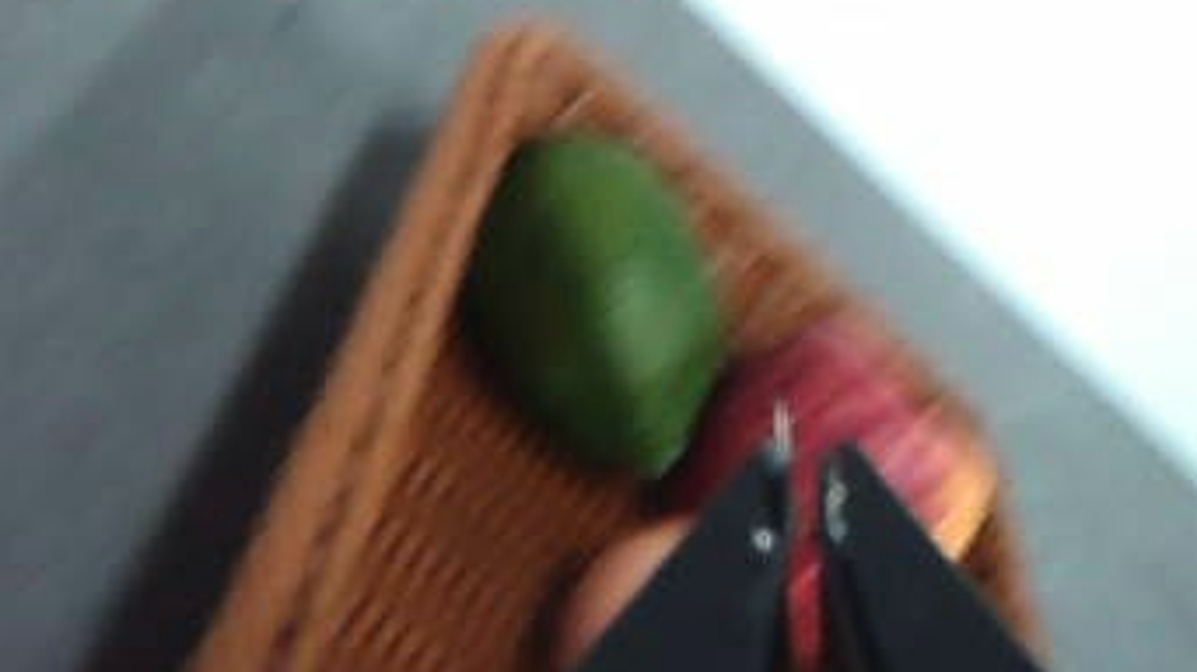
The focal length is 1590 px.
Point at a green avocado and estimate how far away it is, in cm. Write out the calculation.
Location: (589, 306)
Edge pixels: (543, 428), (653, 171)
Size in pixels = √((653 − 543)² + (428 − 171)²) = 280 px
Real size ≈ 6.6 cm
Distance from the camera = focal length × real size ÷ size in pixels = 1590 × 6.6 ÷ 280 = 37.5 cm
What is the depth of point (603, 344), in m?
0.363
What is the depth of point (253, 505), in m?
0.312
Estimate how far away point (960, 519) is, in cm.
38.3
